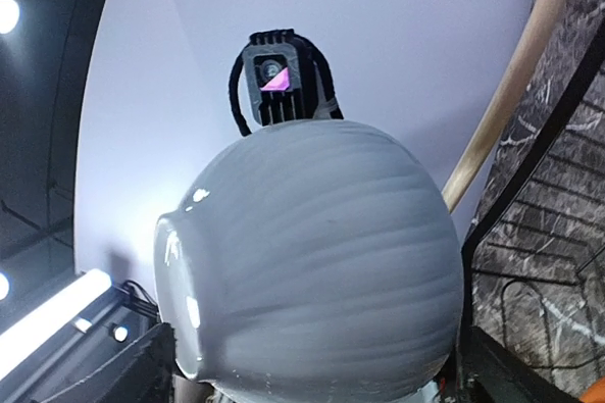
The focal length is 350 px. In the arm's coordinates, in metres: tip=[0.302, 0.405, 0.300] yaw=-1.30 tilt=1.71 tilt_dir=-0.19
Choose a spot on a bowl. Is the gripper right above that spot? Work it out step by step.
Bowl: at (315, 274)
Going straight down, the gripper lands: right of the picture
Gap right in the picture ≈ 0.024 m (as if seen from straight overhead; perspective puts the point's pixel left of the landing spot)
Gap up in the picture ≈ -0.008 m
Picture right, in the arm's axes = (cos(yaw), sin(yaw)) = (cos(-1.30), sin(-1.30)) = (0.267, -0.964)
Picture up, in the arm's axes = (-sin(yaw), cos(yaw)) = (0.964, 0.267)
Move = gap right · picture right + gap up · picture up = 0.024 · (0.267, -0.964) + (-0.008) · (0.964, 0.267) = (-0.001, -0.025) m
New position = tip + move = (0.302, 0.405) + (-0.001, -0.025) = (0.301, 0.380) m
Distance to move = √((-0.001)² + (-0.025)²) = 0.025 m
Lined up (within 0.02 m)? 0.025 ≥ 0.02, so no
